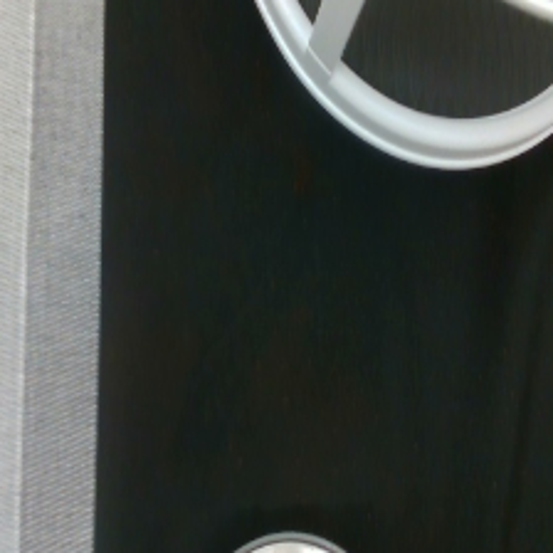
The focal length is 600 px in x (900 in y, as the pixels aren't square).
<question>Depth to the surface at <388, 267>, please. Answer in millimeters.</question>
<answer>395 mm, roughly.</answer>
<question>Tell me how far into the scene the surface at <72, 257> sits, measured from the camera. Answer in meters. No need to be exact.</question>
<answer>0.37 m, roughly.</answer>
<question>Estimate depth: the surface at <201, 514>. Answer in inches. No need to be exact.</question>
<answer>The surface at <201, 514> sits about 14 in away.</answer>
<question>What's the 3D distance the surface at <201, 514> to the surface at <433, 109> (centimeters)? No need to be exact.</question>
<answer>Estimated: 22 cm.</answer>
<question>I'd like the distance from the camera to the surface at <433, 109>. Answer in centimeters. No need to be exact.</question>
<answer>39 cm.</answer>
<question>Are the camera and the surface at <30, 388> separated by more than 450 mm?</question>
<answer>no</answer>
